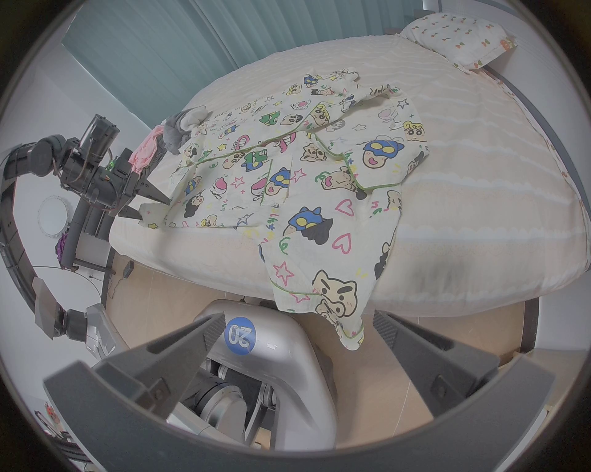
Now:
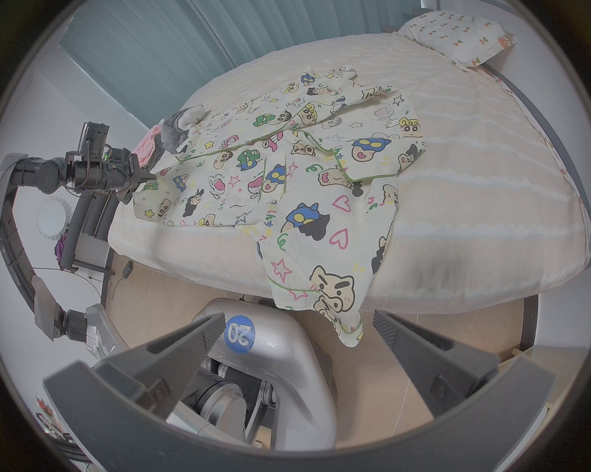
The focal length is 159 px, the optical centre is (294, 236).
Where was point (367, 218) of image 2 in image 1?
[371, 223]
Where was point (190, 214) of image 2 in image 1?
[192, 214]
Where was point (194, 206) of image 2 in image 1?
[196, 206]
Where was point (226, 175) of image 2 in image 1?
[231, 176]
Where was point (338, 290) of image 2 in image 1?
[341, 295]
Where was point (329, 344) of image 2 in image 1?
[329, 346]
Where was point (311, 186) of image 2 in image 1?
[314, 189]
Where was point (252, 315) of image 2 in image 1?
[253, 316]
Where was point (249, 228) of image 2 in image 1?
[251, 230]
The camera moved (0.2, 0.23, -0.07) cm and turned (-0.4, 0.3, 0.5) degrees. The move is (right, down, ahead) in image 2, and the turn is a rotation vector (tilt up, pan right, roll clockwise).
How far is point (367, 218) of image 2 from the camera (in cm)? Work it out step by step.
In image 1: (371, 223)
Lens distortion: small
With the camera's turn undone = (371, 223) rotated by (0.4, -0.3, -0.5) degrees = (370, 221)
Parallax in x = 370 - 367 = 3 px, too small to triangulate
Depth: about 16.5 cm
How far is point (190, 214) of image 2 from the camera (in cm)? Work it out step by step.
In image 1: (192, 214)
Lens distortion: too large to triangulate
Depth: about 27.5 cm
